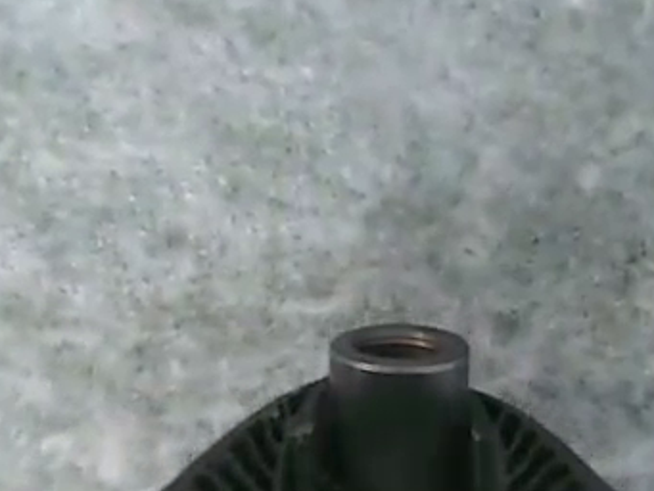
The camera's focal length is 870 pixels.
Q: please estimate depth for the dark sleeve at pixel (397, 463)
A: Roughly 11.3 cm.
Q: How far off is the spot at pixel (346, 46) from whoever took this picture?
A: Roughly 13.4 cm from the viewpoint.
Q: What's the length of the vector from the dark sleeve at pixel (397, 463) to the spot at pixel (618, 12)?
A: Around 7.6 cm, point to point.
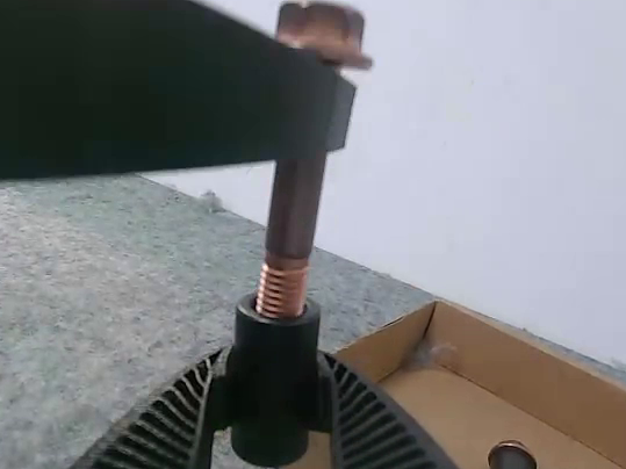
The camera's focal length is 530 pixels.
Q: please estimate depth for the sleeve at pixel (271, 380)
A: Roughly 11.3 cm.
Q: How far off is the spot at pixel (240, 59) from whoever took this picture?
A: Roughly 7.6 cm from the viewpoint.
Q: What's the length of the vector from the spot at pixel (182, 236) to the sleeve at pixel (271, 380)?
A: Around 49.0 cm, point to point.
